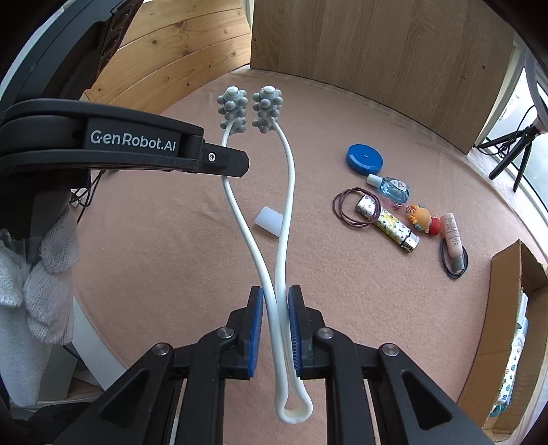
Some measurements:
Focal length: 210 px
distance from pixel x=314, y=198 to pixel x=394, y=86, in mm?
324 millimetres.
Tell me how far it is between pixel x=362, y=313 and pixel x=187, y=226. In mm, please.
197 millimetres.
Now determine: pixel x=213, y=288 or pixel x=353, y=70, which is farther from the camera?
Pixel x=353, y=70.
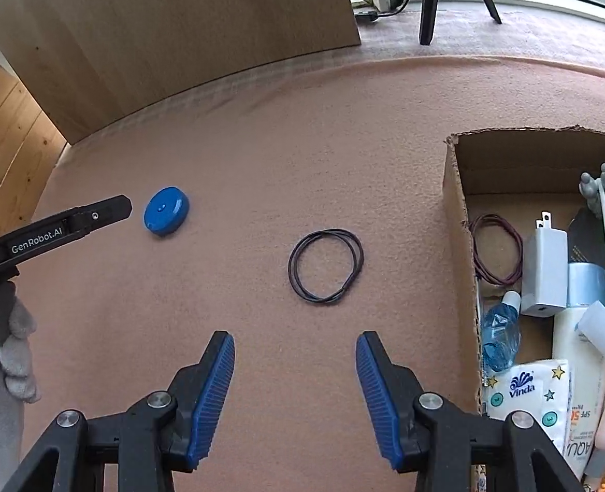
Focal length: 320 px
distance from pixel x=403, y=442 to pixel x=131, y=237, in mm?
322 millimetres.
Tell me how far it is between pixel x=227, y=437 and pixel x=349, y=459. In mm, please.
88 millimetres.
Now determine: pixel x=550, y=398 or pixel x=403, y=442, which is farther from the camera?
Pixel x=550, y=398.
